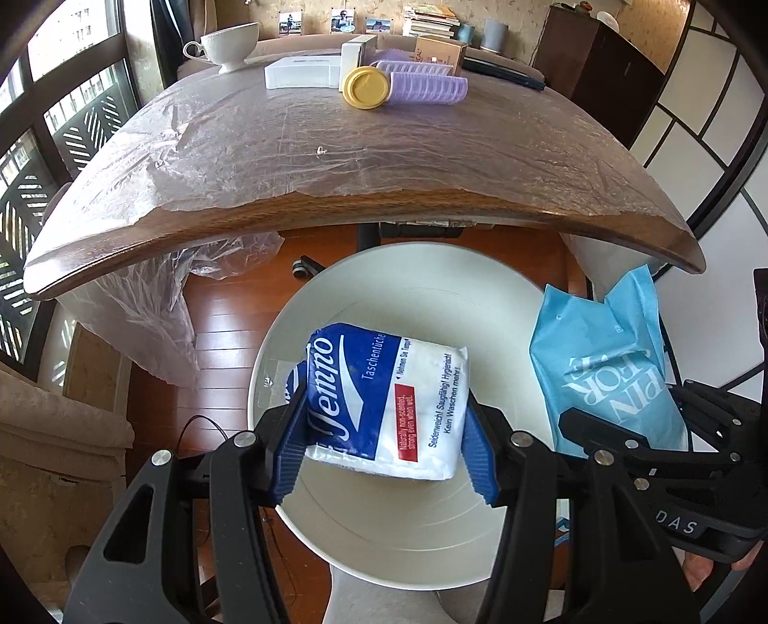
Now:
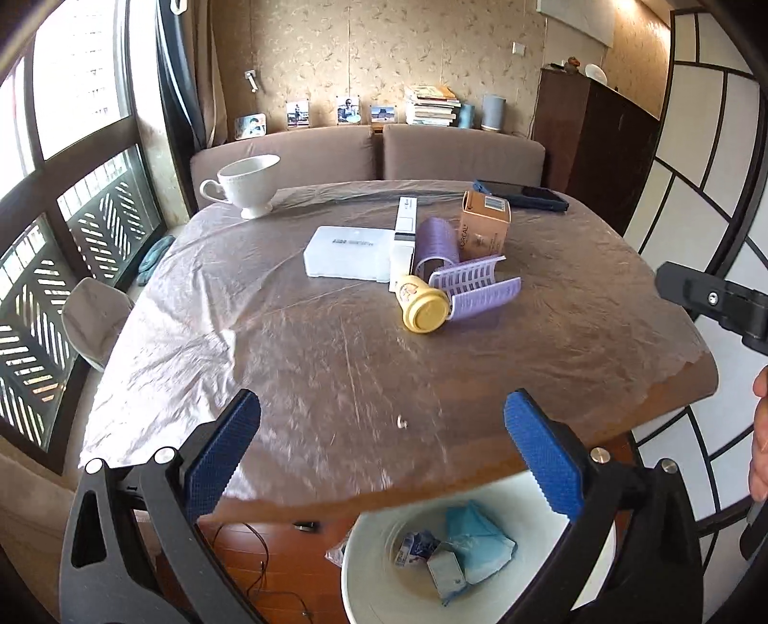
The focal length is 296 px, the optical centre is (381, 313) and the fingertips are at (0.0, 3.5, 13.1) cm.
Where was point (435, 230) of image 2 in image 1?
[390, 53]
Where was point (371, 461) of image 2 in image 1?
[280, 177]
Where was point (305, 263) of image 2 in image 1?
[266, 82]
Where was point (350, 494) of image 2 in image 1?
[249, 200]
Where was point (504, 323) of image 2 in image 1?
[449, 116]
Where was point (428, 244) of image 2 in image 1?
[381, 57]
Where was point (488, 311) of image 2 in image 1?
[433, 105]
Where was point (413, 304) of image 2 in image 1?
[351, 75]
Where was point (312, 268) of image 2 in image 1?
[271, 82]
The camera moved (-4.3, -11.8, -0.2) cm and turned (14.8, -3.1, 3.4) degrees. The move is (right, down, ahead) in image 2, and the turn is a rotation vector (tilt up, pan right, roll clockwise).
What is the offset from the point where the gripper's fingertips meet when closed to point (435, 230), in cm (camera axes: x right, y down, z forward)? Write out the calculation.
Same point in image 1: (390, 53)
Lens distortion: too large to triangulate
Estimated depth ~ 26.8 cm
Right of the camera ~ 5.1 cm
Down from the camera ~ -7.8 cm
From the fingertips = (right, down, depth) - fingertips = (5.1, -7.8, 26.8) - (0.0, 3.5, 13.1) = (5.1, -11.3, 13.7) cm
Between the fingers? no
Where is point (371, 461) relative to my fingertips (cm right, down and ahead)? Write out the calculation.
Same point in image 1: (280, 177)
Lens distortion: too large to triangulate
Estimated depth ~ 15.7 cm
Right of the camera ~ -0.6 cm
Down from the camera ~ 8.6 cm
From the fingertips = (right, down, depth) - fingertips = (-0.6, 8.6, 15.7) - (0.0, 3.5, 13.1) = (-0.6, 5.1, 2.6) cm
Between the fingers? no
